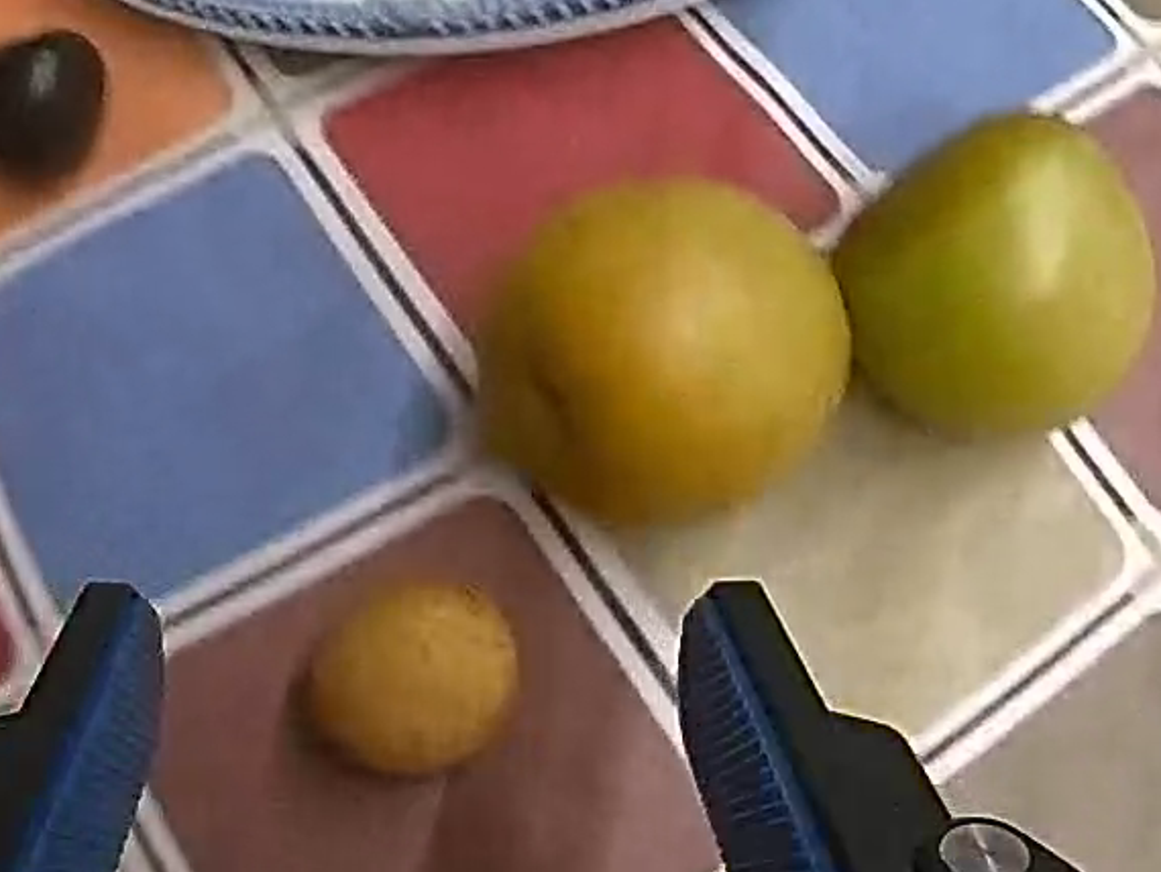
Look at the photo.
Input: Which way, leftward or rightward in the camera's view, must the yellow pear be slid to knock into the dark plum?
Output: leftward
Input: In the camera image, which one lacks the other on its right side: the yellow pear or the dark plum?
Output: the yellow pear
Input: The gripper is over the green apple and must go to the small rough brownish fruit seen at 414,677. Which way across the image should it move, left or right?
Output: left
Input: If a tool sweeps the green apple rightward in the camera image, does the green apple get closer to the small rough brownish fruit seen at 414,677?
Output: no
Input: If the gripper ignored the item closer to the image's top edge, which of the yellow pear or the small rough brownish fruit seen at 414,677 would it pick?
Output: the small rough brownish fruit
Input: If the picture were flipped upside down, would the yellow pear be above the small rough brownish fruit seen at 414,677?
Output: no
